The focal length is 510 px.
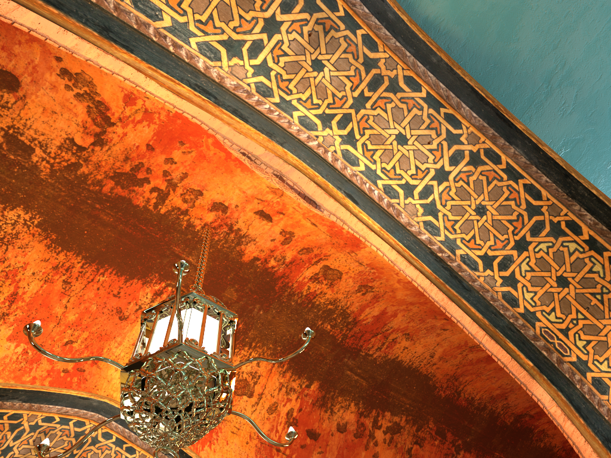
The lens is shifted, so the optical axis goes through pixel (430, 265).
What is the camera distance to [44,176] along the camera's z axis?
3.54 meters

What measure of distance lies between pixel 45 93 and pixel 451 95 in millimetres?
2638

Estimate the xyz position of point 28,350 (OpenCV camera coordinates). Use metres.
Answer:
(-2.59, 0.55, 3.30)

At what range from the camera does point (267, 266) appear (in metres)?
4.35

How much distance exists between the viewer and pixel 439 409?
562cm

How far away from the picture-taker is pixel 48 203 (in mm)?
3573

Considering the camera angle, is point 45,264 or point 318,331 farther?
point 318,331

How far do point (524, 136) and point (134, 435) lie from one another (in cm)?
337

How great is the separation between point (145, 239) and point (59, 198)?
1.99ft

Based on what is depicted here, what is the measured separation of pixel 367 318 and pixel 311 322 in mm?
535

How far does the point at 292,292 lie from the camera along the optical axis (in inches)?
179

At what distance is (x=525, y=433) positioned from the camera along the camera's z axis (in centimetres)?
636

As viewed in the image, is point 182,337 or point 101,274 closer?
point 182,337

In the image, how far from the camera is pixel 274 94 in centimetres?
290

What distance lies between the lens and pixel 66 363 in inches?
135

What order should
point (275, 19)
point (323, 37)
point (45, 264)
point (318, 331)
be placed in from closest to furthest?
1. point (275, 19)
2. point (323, 37)
3. point (45, 264)
4. point (318, 331)

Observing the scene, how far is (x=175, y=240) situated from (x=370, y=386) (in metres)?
2.29

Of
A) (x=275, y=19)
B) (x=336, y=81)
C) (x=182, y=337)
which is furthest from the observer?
(x=336, y=81)

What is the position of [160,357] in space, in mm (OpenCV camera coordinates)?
(-1116, 387, 2136)

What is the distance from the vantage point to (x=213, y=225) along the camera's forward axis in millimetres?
4053

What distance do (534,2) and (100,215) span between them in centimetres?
339

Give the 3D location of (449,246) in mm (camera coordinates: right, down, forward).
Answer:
(139, -124, 3337)
